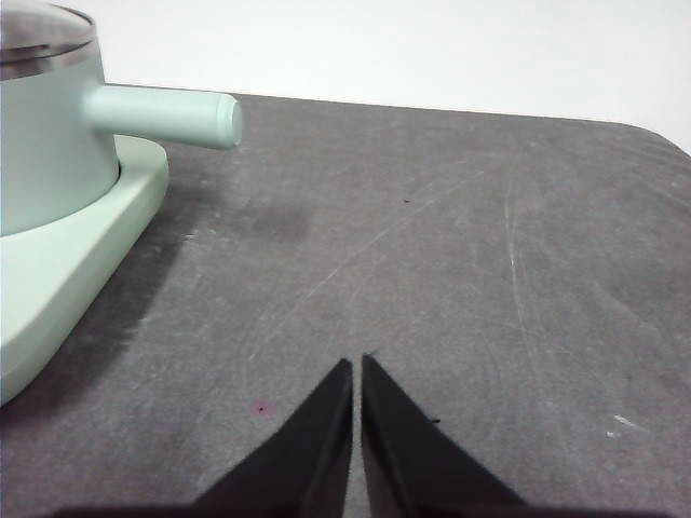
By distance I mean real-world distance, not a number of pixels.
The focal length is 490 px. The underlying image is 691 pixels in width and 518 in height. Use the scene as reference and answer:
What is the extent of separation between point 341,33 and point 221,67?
169 millimetres

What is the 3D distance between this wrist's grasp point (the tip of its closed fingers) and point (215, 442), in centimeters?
14.0

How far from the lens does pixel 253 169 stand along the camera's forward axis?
0.480 meters

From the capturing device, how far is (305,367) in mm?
274

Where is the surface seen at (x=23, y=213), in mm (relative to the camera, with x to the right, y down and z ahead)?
(-176, -24, 260)

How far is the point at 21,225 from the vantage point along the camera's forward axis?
0.262 metres

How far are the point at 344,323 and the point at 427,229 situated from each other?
142mm

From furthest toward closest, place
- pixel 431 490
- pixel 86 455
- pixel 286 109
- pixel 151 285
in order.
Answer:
pixel 286 109, pixel 151 285, pixel 86 455, pixel 431 490

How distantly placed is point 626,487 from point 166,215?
0.355 m

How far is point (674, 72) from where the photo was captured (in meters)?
0.659

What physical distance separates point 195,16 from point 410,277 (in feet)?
1.628

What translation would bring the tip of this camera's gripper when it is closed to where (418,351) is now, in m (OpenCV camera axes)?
(0.038, 0.027, 0.169)

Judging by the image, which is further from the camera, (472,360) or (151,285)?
(151,285)

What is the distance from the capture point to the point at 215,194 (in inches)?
16.95

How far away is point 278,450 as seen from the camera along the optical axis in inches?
3.12

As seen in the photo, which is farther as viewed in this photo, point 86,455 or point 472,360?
point 472,360

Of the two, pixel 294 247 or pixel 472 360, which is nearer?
pixel 472 360

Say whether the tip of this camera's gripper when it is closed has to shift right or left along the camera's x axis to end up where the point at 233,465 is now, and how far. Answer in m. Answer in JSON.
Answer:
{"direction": "left", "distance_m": 0.056}

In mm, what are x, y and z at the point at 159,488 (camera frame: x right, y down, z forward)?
(-84, 100, 211)

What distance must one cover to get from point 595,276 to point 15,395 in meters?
0.374

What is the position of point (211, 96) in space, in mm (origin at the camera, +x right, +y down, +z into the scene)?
(-80, -90, 274)

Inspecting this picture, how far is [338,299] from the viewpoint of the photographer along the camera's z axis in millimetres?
326

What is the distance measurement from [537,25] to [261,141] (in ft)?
1.281

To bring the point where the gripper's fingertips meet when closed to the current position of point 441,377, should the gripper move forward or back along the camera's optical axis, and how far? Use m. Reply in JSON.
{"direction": "forward", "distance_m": 0.154}

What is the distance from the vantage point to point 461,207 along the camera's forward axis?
1.481ft

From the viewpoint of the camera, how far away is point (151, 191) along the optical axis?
33.1 cm

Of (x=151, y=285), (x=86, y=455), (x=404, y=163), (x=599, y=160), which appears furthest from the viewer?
(x=599, y=160)
